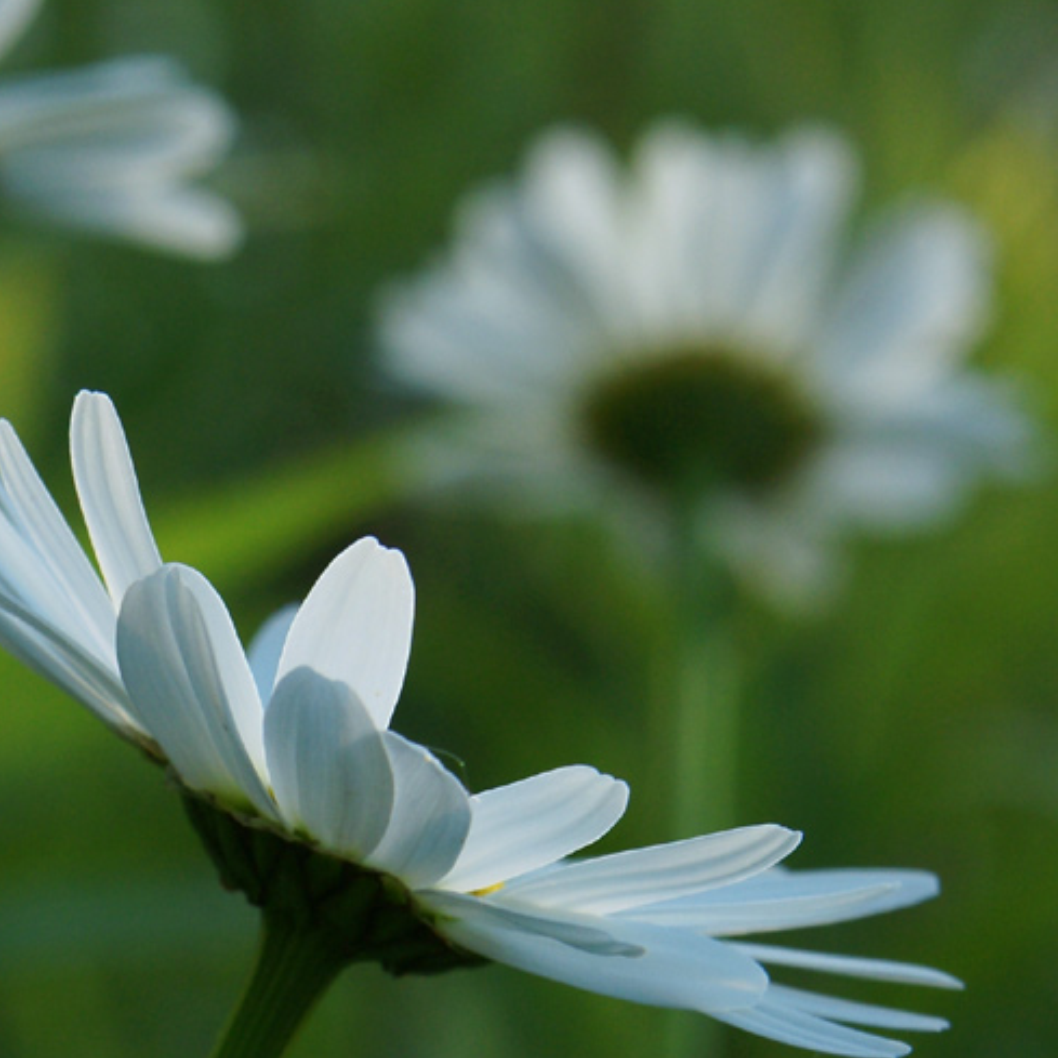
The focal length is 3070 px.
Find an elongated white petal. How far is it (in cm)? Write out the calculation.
Position in the image: (604, 957)
Edges: (422, 905), (764, 987)
Apparent size = sqrt((764 - 422)^2 + (987 - 905)^2) = 352 px
Physical size ≈ 1.3 cm
Distance = focal length * physical size / apparent size = 3070 * 1.3 / 352 = 11.3 cm
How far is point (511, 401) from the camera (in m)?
0.265
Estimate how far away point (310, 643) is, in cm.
12.6
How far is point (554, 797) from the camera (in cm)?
12.2
